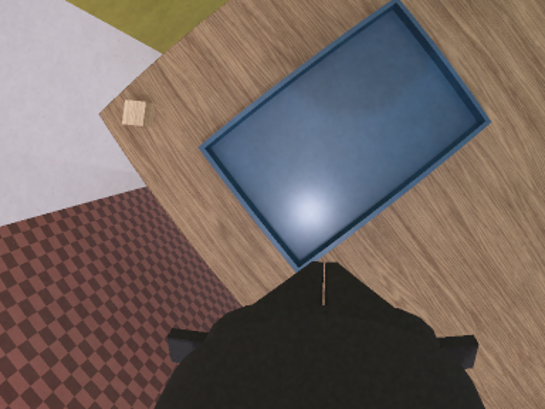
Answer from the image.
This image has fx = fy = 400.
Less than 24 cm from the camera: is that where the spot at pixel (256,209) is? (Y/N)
N
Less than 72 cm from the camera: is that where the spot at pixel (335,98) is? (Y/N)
Y
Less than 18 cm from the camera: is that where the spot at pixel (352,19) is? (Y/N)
N
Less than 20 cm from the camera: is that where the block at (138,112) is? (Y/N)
N
